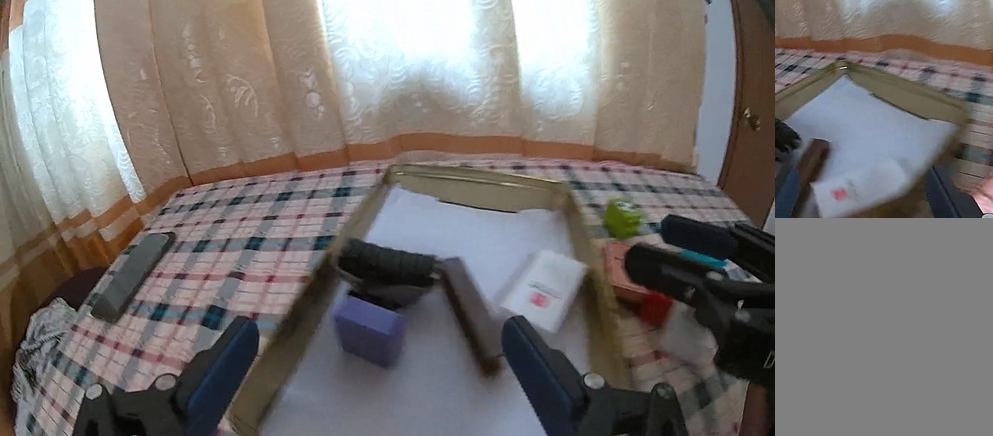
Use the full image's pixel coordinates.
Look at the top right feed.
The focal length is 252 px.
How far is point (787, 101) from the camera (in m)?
0.31
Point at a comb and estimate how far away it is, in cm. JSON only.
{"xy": [813, 162], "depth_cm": 22.6}
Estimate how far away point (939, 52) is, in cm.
41.6
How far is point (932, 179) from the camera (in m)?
0.10
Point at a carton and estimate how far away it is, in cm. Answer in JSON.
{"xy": [862, 192], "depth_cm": 19.0}
